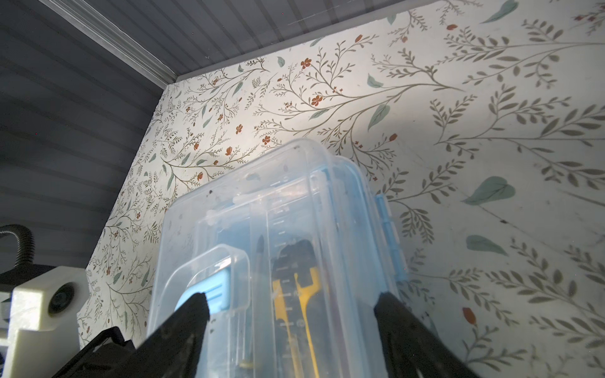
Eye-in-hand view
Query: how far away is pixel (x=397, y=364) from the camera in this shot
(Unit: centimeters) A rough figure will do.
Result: 8 cm.
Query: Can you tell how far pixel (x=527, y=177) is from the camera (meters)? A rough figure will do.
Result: 0.16 m.
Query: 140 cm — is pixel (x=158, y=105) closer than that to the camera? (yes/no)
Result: Yes.
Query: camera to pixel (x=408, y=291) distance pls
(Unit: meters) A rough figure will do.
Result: 0.17 m.
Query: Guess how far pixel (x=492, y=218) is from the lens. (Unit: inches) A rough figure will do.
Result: 6 in.
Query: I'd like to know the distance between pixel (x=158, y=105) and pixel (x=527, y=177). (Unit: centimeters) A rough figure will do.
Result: 74 cm.
